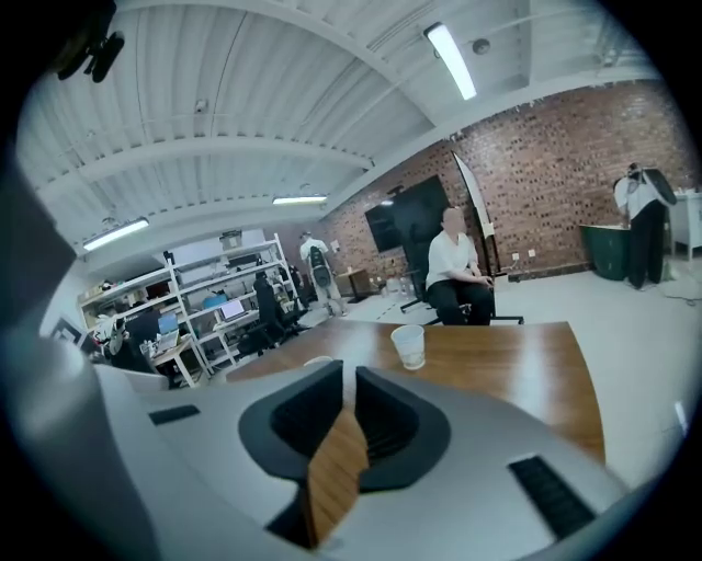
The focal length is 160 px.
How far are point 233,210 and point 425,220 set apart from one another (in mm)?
3361

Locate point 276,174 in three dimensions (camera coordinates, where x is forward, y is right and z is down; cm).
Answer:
(251.7, -130.4, -183.9)

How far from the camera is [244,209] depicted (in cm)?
284.8

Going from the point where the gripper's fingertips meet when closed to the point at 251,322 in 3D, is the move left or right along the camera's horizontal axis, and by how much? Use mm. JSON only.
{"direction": "left", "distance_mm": 1593}

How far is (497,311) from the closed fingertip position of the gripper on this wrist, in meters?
2.026

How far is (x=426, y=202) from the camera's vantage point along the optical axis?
1.844 metres

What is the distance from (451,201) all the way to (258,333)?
3.311 m

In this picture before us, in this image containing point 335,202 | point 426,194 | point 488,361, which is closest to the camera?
point 488,361

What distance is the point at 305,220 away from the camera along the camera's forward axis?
4.330m

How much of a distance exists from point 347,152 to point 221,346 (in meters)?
4.432

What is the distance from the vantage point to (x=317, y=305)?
15.397 ft

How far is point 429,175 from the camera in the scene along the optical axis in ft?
7.640

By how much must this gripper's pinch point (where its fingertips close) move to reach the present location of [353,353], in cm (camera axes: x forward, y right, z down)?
(40.0, 1.8, 19.1)

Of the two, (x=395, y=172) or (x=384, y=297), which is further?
(x=384, y=297)

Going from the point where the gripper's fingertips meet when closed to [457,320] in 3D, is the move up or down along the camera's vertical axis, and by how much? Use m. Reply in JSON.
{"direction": "down", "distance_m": 0.274}

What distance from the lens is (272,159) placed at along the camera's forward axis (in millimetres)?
2087

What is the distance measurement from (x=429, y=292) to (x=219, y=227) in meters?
3.682

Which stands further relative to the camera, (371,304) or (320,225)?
(320,225)

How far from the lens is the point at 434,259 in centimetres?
141.4

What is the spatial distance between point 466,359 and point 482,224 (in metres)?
1.389

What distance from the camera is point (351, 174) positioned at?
3443 mm

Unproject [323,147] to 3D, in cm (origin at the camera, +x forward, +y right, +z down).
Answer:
(220.1, -43.3, -207.5)

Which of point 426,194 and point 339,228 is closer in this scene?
point 426,194

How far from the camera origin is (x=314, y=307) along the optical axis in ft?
15.008

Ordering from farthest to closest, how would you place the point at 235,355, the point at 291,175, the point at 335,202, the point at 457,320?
the point at 335,202 > the point at 291,175 > the point at 235,355 > the point at 457,320

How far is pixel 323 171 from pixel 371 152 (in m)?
1.026

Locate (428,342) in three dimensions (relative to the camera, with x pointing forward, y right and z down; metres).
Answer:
(0.429, 0.223, 0.184)
